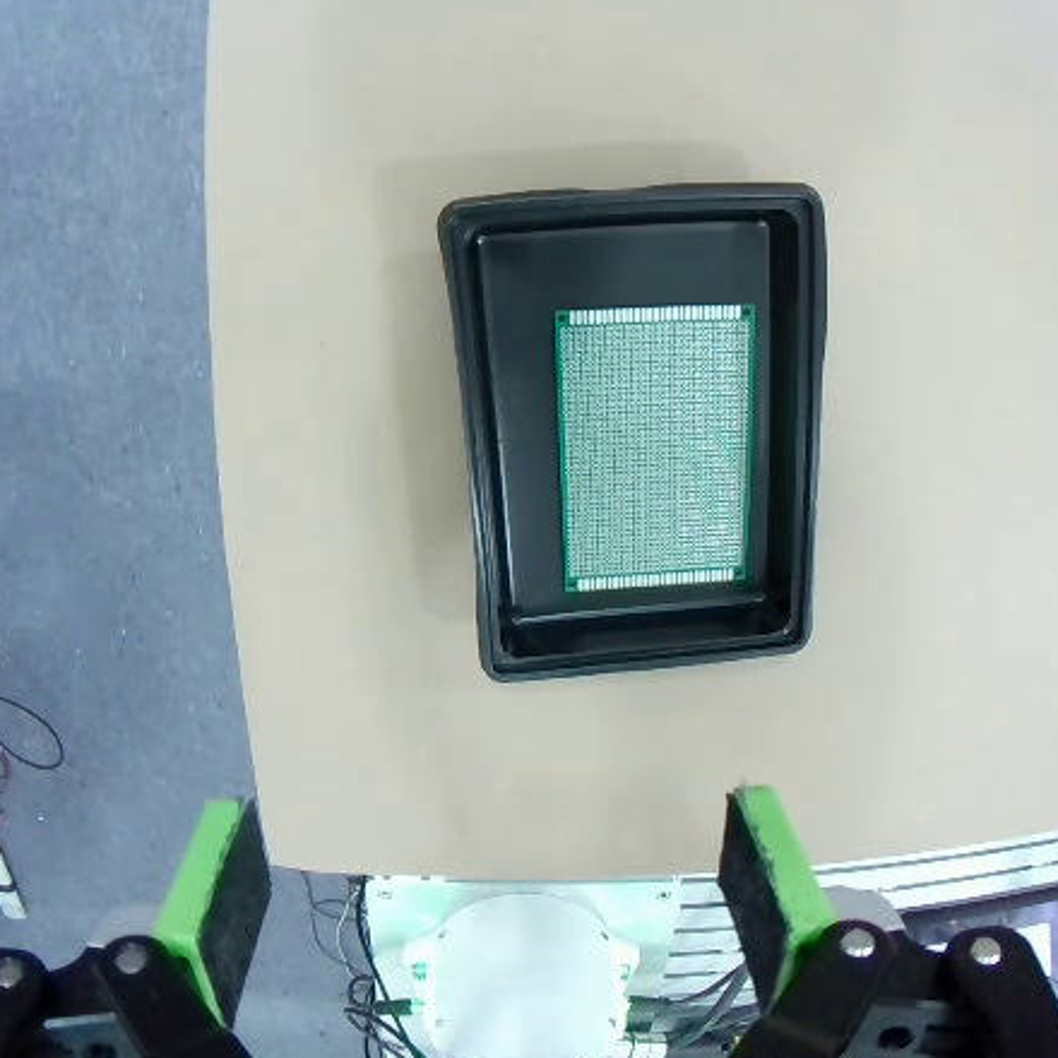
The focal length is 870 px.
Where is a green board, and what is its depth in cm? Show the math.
Pixel: (655, 378)
Edges: (561, 448), (751, 448)
Span in pixels = 751 - 561 = 190 px
True span ≈ 8.0 cm
Depth = focal length * true span / span in pixels = 870 * 8.0 / 190 = 36.6 cm
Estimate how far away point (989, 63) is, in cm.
28.3
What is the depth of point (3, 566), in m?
1.354
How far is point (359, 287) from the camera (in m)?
0.325
